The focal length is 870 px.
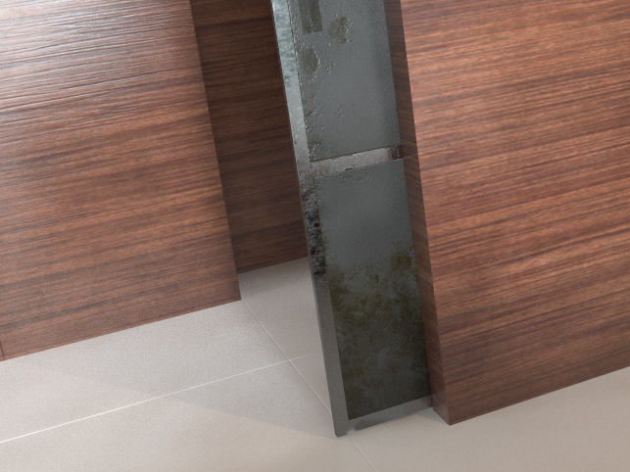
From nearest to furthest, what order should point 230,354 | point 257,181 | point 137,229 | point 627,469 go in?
1. point 627,469
2. point 230,354
3. point 137,229
4. point 257,181

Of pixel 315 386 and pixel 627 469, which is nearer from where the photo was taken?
pixel 627 469

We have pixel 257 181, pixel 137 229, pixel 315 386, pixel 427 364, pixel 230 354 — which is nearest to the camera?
pixel 427 364

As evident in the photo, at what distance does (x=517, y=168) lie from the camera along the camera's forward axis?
2.09 meters

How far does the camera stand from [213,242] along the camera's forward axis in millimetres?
3177

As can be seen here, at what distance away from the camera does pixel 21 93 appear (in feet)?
9.33

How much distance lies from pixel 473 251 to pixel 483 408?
1.39ft

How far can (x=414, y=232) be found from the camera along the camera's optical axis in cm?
212

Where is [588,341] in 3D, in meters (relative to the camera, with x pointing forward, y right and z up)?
(2.28, 0.72, -0.28)

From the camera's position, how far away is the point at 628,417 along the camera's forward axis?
6.93 feet

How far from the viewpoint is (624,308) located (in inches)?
90.5

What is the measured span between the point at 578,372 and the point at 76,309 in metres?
1.72

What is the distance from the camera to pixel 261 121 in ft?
11.3

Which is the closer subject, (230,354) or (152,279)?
(230,354)

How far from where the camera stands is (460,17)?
6.39 feet

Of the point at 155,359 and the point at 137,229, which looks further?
the point at 137,229

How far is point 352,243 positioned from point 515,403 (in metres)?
0.62

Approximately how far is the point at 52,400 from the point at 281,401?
0.74 m

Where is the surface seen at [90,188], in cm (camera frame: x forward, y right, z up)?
(299, -77, 16)

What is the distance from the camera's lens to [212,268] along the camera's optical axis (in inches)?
126

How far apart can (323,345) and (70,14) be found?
1.47 metres

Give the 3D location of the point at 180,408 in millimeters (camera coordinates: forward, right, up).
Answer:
(2509, -380, -489)

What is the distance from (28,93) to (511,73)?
163 centimetres
